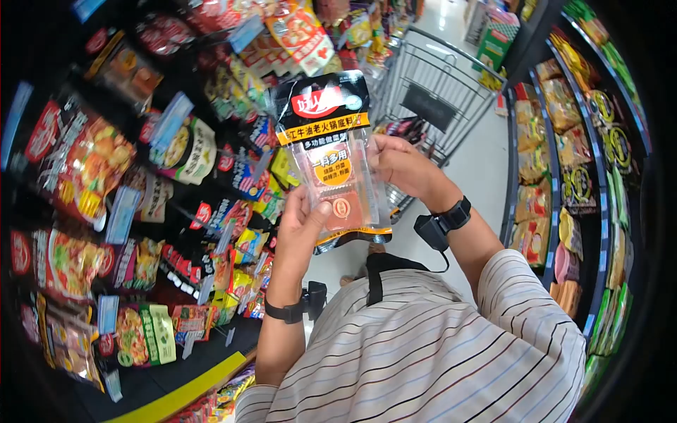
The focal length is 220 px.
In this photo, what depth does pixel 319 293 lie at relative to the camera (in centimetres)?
34.2

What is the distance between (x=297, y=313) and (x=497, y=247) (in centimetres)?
35.1

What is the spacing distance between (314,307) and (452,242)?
0.261m

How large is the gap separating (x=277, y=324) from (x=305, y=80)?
36.6 cm

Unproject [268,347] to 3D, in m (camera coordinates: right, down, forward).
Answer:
(-0.096, 0.230, 0.301)

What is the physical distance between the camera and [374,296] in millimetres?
366

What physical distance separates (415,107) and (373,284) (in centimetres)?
95.5

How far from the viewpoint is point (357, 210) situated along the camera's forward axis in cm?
31.2

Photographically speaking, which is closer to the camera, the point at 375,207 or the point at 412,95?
the point at 375,207

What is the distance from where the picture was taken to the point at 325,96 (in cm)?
26.8

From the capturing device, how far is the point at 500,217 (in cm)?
148.9

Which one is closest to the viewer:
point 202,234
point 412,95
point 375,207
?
point 375,207

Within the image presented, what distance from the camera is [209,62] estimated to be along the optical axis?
35.1 centimetres

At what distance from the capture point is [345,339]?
24.6 cm

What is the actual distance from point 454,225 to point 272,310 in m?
0.315

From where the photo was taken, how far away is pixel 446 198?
0.290 metres

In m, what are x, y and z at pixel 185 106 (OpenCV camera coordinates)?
(-0.206, -0.152, 0.243)

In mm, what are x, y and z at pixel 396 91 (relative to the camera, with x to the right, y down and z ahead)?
(369, -624, 979)

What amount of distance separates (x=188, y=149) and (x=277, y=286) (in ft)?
1.327

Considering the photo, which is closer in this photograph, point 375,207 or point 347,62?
point 375,207

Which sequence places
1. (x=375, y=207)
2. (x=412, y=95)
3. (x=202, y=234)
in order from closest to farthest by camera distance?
1. (x=375, y=207)
2. (x=202, y=234)
3. (x=412, y=95)

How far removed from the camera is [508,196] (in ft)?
4.142
